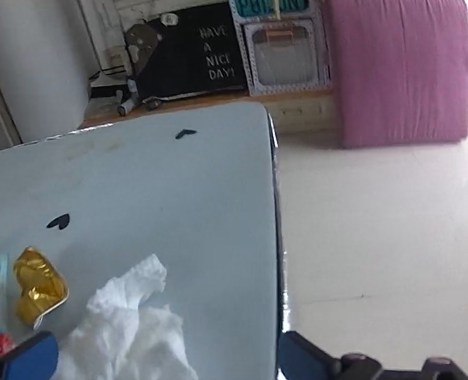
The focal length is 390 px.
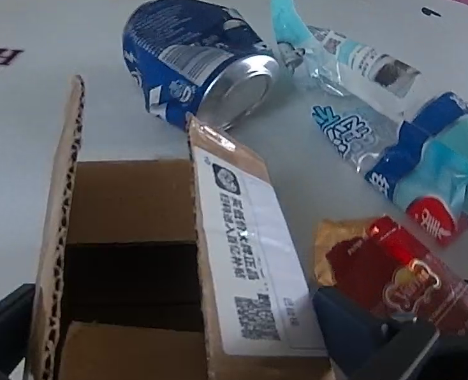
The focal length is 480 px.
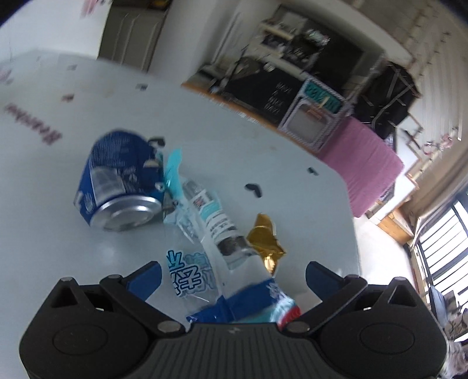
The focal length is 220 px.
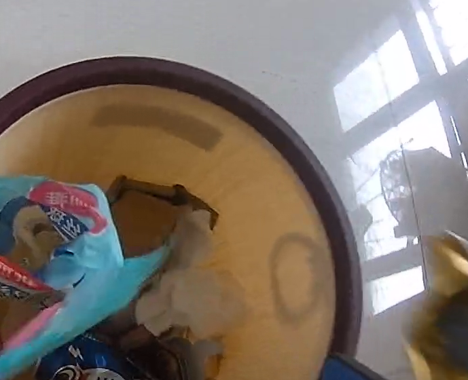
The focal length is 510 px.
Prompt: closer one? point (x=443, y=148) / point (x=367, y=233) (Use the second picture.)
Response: point (x=367, y=233)

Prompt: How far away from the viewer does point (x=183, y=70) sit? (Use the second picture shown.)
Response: approximately 0.26 metres

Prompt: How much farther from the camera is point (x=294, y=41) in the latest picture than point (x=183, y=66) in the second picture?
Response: 0.48 metres

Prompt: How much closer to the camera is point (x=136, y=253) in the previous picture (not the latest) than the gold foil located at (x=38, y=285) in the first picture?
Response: 0.07 metres

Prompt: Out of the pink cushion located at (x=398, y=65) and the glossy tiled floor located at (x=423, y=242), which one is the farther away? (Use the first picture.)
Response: the pink cushion

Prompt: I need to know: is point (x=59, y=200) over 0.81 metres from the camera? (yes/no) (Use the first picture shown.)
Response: no

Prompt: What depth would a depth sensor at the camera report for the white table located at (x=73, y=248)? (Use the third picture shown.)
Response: approximately 0.15 metres

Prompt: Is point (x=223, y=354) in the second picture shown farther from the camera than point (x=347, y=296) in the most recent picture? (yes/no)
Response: no

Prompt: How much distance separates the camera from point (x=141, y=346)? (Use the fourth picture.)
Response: approximately 0.37 metres

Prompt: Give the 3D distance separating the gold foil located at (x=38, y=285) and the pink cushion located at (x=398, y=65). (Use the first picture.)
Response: approximately 1.79 metres

